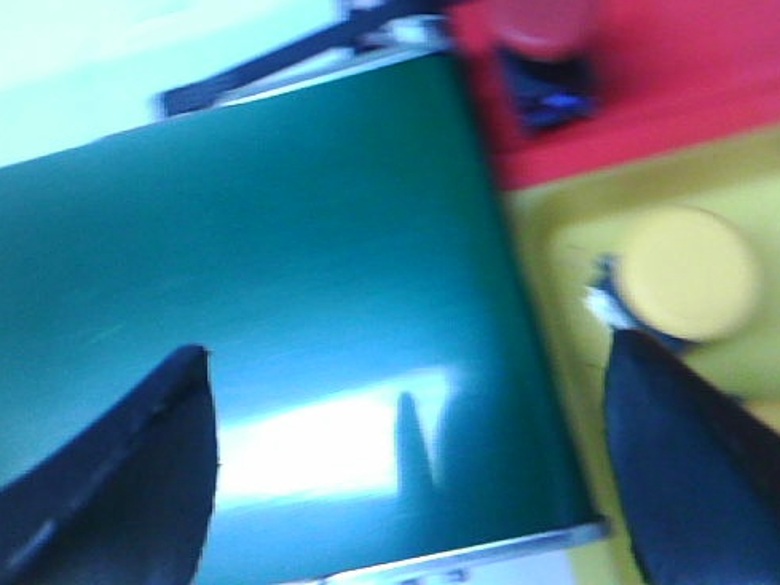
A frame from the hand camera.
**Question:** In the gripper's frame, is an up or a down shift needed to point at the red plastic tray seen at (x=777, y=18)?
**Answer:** It's up.

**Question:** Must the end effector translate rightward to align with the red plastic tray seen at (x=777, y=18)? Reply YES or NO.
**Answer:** YES.

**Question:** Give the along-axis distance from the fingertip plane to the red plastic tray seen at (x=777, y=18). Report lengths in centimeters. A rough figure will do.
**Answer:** 23 centimeters along the approach axis.

